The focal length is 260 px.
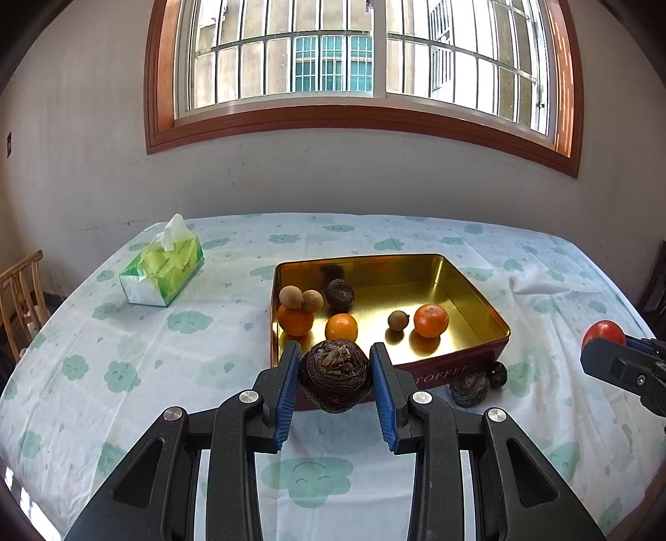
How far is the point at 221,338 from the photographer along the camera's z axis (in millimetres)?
278

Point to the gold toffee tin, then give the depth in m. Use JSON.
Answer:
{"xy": [479, 300], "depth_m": 0.273}

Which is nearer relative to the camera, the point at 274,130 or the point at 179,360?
the point at 179,360

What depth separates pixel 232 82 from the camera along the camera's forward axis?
2.259ft

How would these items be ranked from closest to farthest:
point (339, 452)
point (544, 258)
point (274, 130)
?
1. point (339, 452)
2. point (544, 258)
3. point (274, 130)

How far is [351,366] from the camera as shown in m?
0.107

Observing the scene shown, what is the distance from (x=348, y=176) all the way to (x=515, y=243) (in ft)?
1.612

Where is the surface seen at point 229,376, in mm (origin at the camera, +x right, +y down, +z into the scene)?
(-108, 96, 233)

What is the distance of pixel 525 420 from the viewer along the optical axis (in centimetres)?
17.5

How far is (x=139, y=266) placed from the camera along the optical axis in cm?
29.8

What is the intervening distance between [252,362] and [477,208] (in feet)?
2.528

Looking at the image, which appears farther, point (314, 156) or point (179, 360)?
point (314, 156)

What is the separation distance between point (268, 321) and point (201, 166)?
0.643 meters

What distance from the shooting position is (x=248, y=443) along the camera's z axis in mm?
62

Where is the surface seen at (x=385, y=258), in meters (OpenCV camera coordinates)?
(0.069, -0.033, 0.346)

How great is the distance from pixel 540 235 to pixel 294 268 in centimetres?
75.9

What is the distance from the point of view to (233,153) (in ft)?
2.133

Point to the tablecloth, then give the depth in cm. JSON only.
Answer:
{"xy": [125, 333], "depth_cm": 26.5}

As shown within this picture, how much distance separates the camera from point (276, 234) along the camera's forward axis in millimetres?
525
